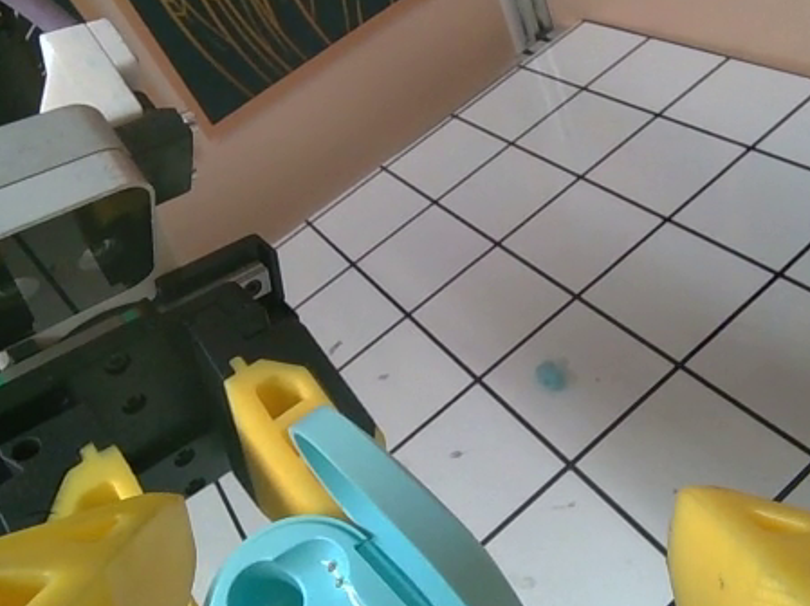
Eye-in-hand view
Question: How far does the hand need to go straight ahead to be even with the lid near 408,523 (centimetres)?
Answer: 2.3 centimetres

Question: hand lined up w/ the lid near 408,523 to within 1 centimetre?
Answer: No

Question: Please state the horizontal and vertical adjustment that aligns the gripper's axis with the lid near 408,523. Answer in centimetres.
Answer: Left 0.3 centimetres / down 2.3 centimetres

